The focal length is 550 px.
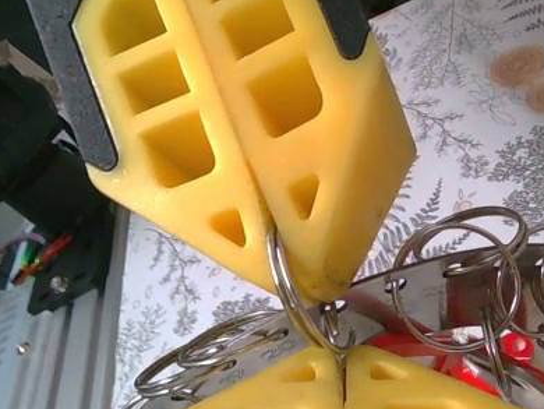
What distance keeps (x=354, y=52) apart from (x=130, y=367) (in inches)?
12.70

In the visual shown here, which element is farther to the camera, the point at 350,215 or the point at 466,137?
the point at 466,137

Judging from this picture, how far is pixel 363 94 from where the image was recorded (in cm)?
7.9

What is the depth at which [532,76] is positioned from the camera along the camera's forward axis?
32.5 cm

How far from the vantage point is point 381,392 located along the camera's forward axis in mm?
73

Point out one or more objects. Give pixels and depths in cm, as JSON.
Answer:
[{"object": "keys", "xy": [518, 346], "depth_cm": 13.5}]

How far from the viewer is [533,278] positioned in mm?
136

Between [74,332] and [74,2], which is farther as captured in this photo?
[74,332]

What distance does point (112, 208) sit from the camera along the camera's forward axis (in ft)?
1.63

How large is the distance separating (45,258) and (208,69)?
0.43 m

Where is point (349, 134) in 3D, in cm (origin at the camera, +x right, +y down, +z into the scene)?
(1.1, -1.0, 7.9)

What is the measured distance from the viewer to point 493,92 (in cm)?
33.5

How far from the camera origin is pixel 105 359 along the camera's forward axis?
1.243 ft

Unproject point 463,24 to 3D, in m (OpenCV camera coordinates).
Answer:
(0.148, -0.139, 0.398)

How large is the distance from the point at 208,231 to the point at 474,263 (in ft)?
0.26

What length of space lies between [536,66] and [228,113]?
1.019 feet

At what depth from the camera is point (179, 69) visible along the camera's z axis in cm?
9.0

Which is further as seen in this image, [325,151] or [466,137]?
[466,137]
